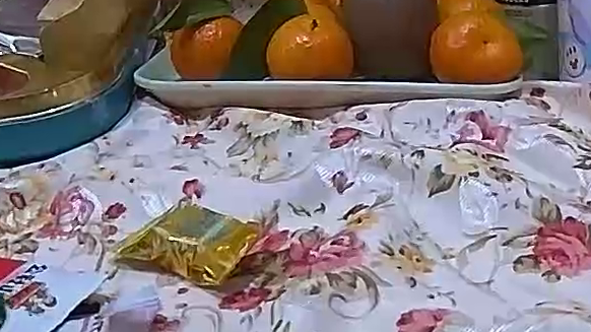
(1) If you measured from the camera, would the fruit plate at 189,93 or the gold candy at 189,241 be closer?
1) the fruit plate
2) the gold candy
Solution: 2)
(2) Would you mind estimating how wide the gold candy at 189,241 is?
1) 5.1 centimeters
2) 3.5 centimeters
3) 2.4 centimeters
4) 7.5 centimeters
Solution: 3)
